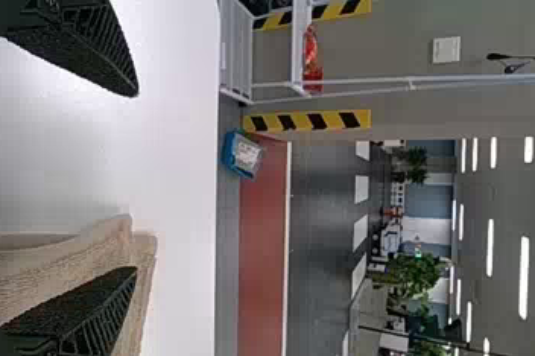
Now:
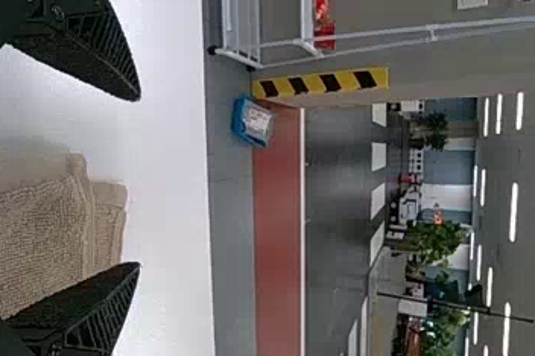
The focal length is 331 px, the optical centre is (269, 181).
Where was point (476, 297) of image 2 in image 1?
[456, 332]
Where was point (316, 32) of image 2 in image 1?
[305, 76]
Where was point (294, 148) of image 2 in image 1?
[280, 180]
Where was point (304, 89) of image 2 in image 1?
[292, 125]
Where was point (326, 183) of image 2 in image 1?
[309, 215]
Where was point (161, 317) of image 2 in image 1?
[173, 345]
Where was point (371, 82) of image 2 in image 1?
[355, 123]
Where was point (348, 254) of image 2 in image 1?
[330, 286]
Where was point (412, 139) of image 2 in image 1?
[394, 172]
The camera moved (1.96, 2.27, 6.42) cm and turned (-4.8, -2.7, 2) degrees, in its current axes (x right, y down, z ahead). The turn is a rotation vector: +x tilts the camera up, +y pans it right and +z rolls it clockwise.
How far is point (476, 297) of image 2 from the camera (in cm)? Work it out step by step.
Same point in image 1: (456, 332)
Lens distortion: small
Without the rotation = (456, 332) rotated by (4.8, 2.7, -2) degrees = (475, 297)
Disparity in x = 475 - 476 = -1 px, too small to triangulate
Depth by eye ~ 548.4 cm
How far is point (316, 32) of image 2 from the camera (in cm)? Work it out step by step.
Same point in image 1: (305, 76)
Lens distortion: small
Without the rotation = (305, 76) rotated by (4.8, 2.7, -2) degrees = (318, 42)
Disparity in y = 42 - 32 = 10 px
Pixels from centre = 42 - 181 = -139 px
Depth = (focal length * move down - pixels from centre * move ahead) / disparity = (331 * 2.27 - (-139) * 6.42) / 10 = (751.37 - (-892.38)) / 10 = 1643.75 / 10 = 164.4 cm
